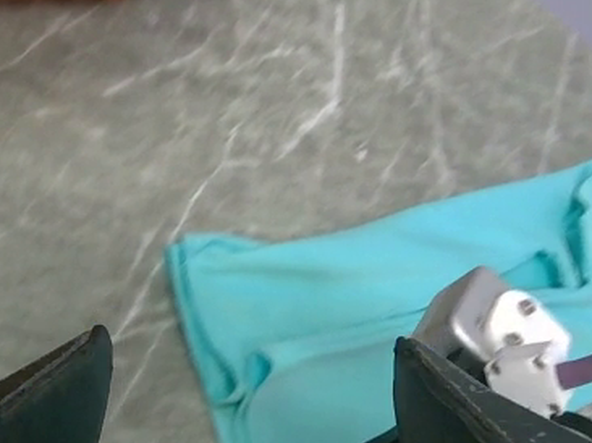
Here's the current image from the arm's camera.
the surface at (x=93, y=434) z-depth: 13 cm
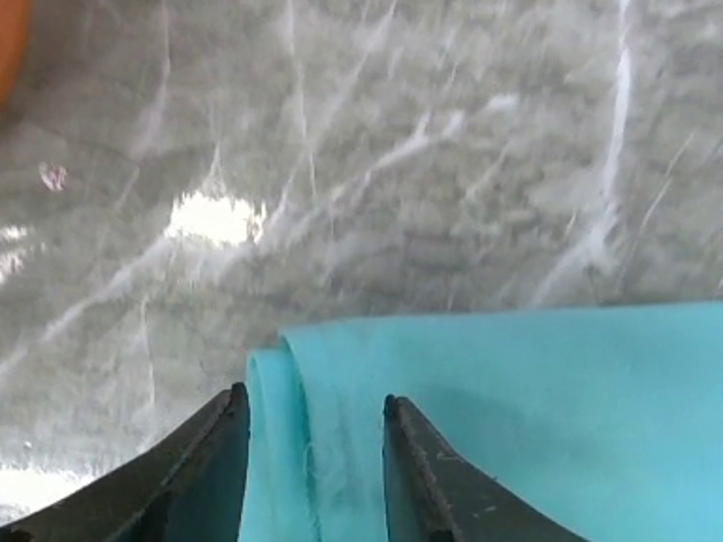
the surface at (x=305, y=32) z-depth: 20 cm
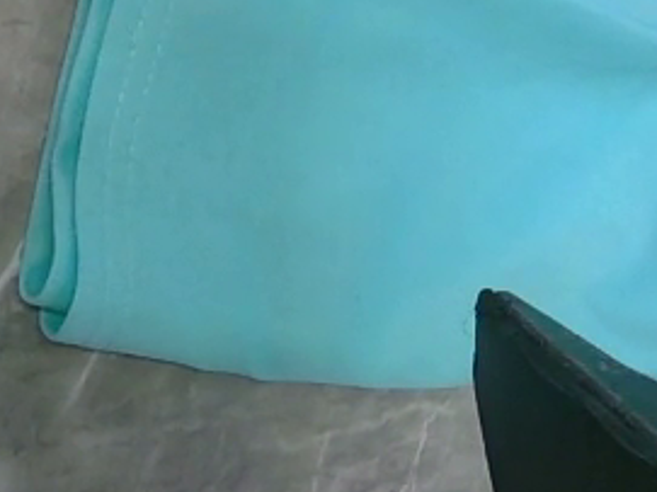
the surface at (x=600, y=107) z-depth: 31 cm
